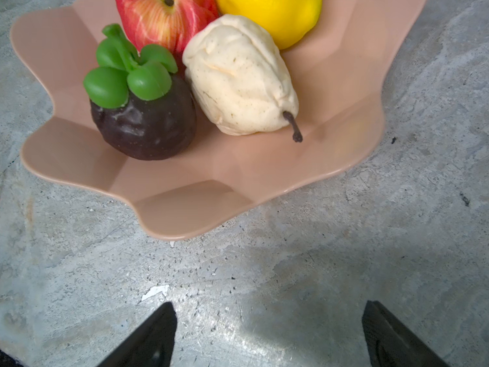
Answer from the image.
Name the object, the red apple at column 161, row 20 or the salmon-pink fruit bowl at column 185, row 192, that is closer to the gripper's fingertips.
the salmon-pink fruit bowl
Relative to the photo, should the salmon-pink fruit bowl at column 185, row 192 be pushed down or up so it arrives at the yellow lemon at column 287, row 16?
up
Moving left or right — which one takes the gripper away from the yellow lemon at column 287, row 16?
left
